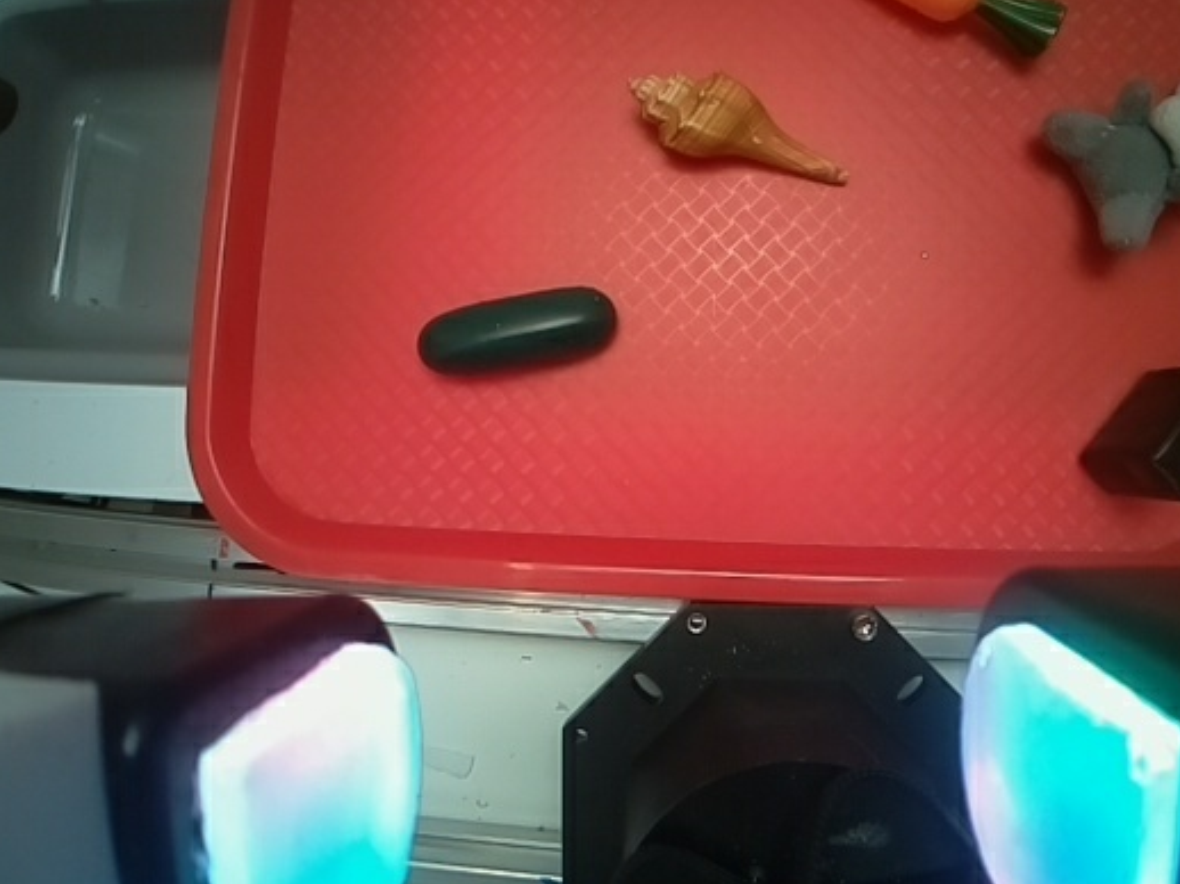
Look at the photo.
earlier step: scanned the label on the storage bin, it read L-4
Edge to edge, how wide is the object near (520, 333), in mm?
25 mm
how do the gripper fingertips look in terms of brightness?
very bright and washed out
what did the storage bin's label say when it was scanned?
the bin's label read L-4.
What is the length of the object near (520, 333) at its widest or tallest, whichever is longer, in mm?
71 mm
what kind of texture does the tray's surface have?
it has a woven, basket-like crosshatch texture.
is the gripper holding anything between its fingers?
no, there's nothing held between the fingers.
